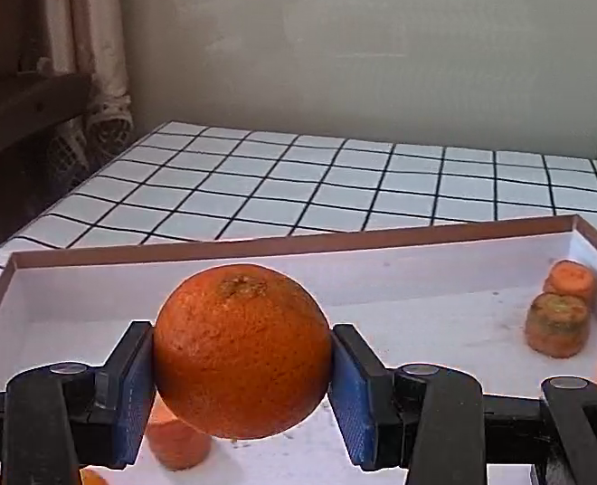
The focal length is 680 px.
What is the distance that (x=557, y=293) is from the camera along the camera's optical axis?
35.9 cm

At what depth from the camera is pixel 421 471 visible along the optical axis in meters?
0.078

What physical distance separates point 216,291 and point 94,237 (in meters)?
0.353

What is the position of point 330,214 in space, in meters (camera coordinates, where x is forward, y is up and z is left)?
(0.504, 0.020, -0.024)

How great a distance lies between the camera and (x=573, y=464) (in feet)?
0.254

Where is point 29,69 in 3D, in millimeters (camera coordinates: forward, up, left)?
(666, 183, 287)

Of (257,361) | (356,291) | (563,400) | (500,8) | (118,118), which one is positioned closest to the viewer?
(563,400)

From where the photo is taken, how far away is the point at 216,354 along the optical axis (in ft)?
0.437

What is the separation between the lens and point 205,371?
13.3 cm

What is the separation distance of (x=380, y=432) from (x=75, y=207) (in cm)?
44.8

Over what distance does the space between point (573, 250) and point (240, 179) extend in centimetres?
28.2

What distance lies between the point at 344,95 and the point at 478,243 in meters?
0.322

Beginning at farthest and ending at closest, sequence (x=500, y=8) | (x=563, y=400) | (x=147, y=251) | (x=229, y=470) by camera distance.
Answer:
(x=500, y=8), (x=147, y=251), (x=229, y=470), (x=563, y=400)

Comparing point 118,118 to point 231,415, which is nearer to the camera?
point 231,415

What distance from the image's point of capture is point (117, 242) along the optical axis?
0.462 meters

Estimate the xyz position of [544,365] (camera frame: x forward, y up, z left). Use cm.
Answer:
(33.7, -6.6, -12.9)

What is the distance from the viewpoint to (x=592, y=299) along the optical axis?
1.172 feet

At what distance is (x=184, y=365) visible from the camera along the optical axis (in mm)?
135

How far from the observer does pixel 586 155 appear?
0.623 metres

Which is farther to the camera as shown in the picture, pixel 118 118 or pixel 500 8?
pixel 118 118

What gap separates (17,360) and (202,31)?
45.1cm

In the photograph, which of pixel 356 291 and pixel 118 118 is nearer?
pixel 356 291

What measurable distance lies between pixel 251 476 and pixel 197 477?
0.023m
